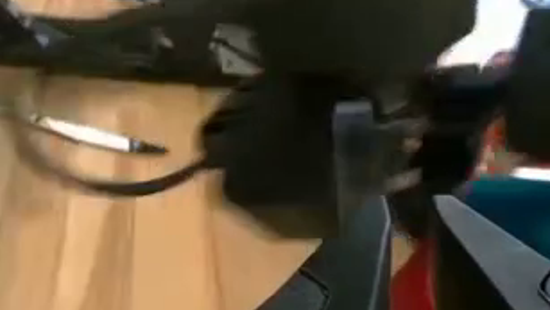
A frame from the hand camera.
For the log: distance between pixel (x=158, y=167) and pixel (x=262, y=239)? Use mm. No need to be exact. Answer in JSON.
=> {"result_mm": 108}
what depth is pixel (x=158, y=167) at
Use mm. No need to be exact. Answer in JSON.
=> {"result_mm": 492}
Depth estimate for pixel (x=344, y=212), please. Use mm. No need to be exact. Answer in JSON.
=> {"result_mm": 174}
